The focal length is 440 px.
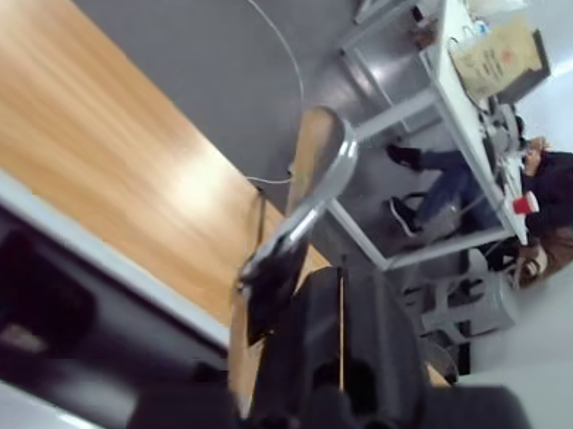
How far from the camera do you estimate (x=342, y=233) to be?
2.161 meters

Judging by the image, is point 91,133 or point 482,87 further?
point 482,87

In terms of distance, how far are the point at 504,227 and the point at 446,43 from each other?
29.98 inches

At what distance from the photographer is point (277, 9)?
2.463m

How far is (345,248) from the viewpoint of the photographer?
6.983 ft

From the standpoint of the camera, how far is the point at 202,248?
1.598 ft

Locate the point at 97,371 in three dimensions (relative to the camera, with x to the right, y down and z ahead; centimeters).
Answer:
(-6.4, 5.3, 14.7)

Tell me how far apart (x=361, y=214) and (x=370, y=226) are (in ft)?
0.285

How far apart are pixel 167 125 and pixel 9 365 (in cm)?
41.4

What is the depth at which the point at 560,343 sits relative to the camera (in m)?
2.251

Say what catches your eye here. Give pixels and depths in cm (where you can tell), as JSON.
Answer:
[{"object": "seated person", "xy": [569, 185], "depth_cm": 192.6}, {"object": "silver lever", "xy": [295, 229]}]

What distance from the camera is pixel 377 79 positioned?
10.241 feet

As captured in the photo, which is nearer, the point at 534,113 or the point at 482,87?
the point at 482,87

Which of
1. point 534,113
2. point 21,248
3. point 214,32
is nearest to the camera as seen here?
point 21,248

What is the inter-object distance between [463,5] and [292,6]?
3.001ft

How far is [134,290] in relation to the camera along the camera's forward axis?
17.3cm

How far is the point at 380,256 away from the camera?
7.453 feet

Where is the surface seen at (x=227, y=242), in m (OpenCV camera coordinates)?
(-0.068, 0.033, 0.518)
